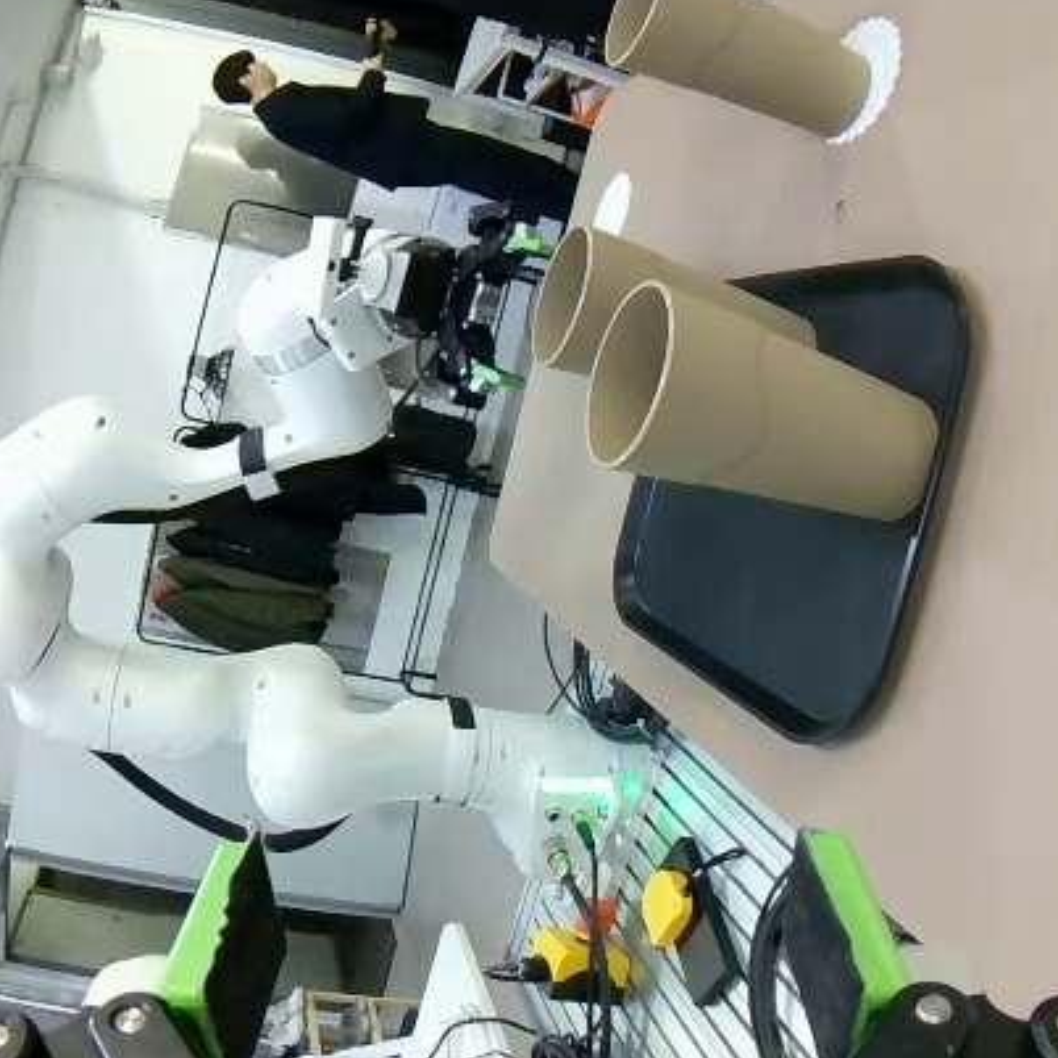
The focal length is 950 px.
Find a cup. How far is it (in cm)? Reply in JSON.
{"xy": [709, 396], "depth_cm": 38.2}
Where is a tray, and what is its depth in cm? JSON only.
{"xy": [775, 598], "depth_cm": 55.3}
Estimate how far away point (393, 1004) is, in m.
3.543
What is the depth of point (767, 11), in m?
0.496
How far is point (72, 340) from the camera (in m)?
3.974
